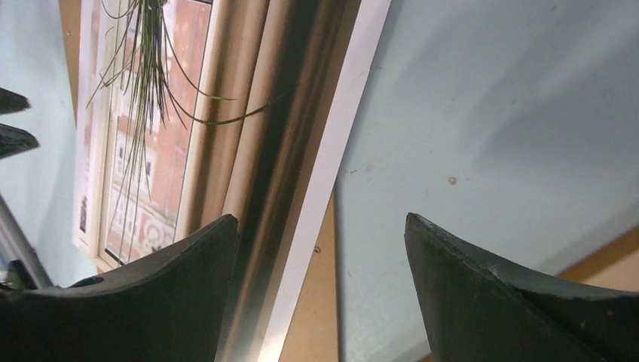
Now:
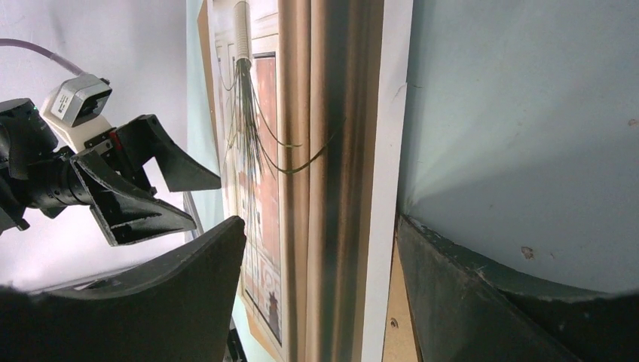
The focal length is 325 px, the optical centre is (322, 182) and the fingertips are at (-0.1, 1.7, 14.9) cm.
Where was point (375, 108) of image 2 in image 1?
[335, 82]
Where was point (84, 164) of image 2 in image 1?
out of view
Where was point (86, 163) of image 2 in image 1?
out of view
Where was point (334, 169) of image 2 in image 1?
[276, 126]
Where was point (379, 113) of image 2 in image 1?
[338, 86]
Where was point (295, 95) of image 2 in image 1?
[236, 50]
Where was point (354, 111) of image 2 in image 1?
[311, 80]
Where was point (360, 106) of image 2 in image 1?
[319, 77]
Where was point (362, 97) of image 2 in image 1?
[323, 71]
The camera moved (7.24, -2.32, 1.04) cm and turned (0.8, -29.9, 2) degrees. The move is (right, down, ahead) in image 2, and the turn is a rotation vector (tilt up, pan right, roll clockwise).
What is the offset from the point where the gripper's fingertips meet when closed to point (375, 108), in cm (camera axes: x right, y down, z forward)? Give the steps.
Match in image 1: (335, 82)
Lens distortion: small
With the camera's turn undone = (335, 82) rotated by (-0.8, 29.9, -2) degrees = (522, 66)
Parallax in x = 522 - 375 = 147 px
Pixels from centre = 522 - 322 = 200 px
Depth = (focal length * move right - pixels from centre * move ahead) / parallax = (325 * 7.24 - 200 * 1.04) / 147 = (2353 - 208) / 147 = 2145 / 147 = 14.6 cm
Right of the camera = (x - centre x) * depth / focal length = (375 - 322) * 14.6 / 325 = 2.4 cm
Down from the camera = (y - centre y) * depth / focal length = (108 - 182) * 14.6 / 325 = -3.3 cm
From the fingertips = (right, down, depth) - fingertips = (2.4, -3.3, 14.6) - (-0.1, 1.7, 14.9) = (2.5, -5.0, -0.3) cm
Would closing now pinch that exact spot? no
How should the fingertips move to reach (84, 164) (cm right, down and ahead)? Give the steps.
Match in image 1: out of view, so can't triangulate
Depth: about 28.5 cm
Right of the camera: about -21.2 cm
Down from the camera: about -1.6 cm
From the fingertips = (right, down, depth) - fingertips = (-21.2, -1.6, 28.5) - (-0.1, 1.7, 14.9) = (-21.1, -3.3, 13.6) cm
Would closing now pinch that exact spot? no
